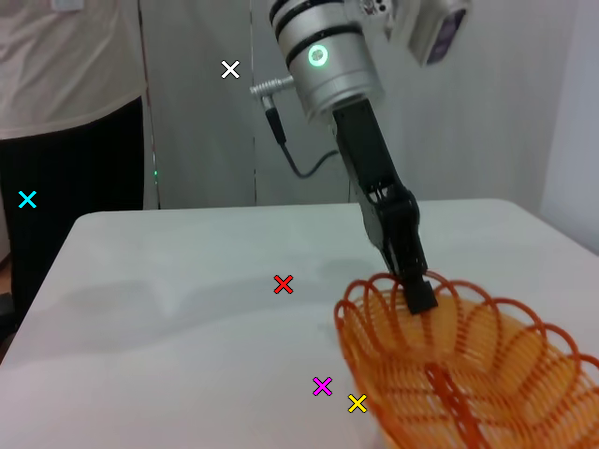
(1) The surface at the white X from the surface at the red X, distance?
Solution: ~127.1 centimetres
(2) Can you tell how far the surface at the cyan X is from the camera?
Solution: ~103.4 centimetres
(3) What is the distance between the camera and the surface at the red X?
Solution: ~57.3 centimetres
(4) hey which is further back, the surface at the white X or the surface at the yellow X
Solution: the surface at the white X
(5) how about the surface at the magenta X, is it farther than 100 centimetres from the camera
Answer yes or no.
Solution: no
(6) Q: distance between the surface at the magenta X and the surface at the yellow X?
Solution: ~3.0 centimetres
